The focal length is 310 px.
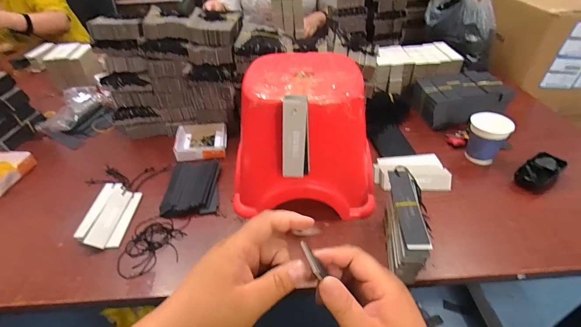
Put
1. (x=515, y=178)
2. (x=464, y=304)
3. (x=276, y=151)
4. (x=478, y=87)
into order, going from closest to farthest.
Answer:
(x=276, y=151), (x=515, y=178), (x=478, y=87), (x=464, y=304)

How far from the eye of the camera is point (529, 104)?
32.38 inches

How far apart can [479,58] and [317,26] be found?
2.117ft

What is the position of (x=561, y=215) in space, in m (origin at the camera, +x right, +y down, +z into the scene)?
(0.475, 0.091, 0.546)

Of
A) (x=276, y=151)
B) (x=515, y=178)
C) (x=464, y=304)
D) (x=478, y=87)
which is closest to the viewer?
(x=276, y=151)

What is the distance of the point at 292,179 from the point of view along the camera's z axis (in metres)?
0.537

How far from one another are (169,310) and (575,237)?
0.615 meters

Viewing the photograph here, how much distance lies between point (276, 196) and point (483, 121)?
0.444m

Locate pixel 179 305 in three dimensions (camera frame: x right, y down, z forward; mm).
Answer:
(-81, 105, 230)

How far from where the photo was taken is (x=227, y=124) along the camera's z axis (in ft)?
2.494

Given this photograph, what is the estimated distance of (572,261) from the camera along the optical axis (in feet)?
1.521

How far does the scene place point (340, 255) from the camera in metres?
0.269

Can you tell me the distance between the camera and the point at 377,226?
21.35 inches

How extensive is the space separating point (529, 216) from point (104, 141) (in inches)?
37.14

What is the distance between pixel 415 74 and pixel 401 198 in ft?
1.619

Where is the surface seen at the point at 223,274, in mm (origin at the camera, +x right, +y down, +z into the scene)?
(-51, 85, 239)

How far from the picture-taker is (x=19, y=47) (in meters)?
1.352

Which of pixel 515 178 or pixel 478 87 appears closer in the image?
pixel 515 178

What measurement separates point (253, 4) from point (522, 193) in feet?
3.980

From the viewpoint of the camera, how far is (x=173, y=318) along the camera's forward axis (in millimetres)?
226

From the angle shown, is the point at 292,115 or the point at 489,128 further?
the point at 489,128

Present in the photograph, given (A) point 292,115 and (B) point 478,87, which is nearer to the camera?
(A) point 292,115

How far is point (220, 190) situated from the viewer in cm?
62.6
